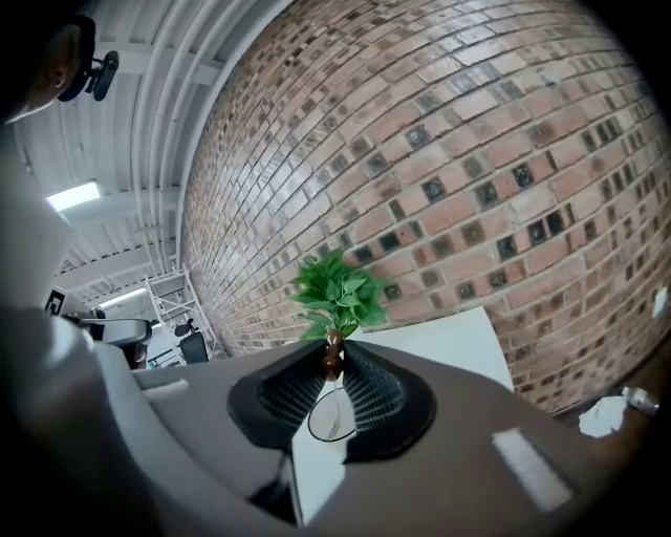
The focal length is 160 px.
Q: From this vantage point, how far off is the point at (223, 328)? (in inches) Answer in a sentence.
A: Relative to the camera, the point at (223, 328) sits at a depth of 57.3 in.
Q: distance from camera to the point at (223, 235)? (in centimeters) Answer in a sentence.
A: The point at (223, 235) is at a depth of 83.1 cm.
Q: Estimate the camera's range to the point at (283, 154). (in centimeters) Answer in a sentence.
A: The point at (283, 154) is at a depth of 45.8 cm.
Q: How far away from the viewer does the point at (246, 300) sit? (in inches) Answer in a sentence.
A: The z-distance from the camera to the point at (246, 300) is 34.5 in.
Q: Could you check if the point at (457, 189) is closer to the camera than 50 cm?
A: yep
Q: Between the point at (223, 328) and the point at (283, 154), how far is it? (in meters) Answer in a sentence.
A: Measured point to point, the point at (283, 154) and the point at (223, 328) are 1.809 m apart.
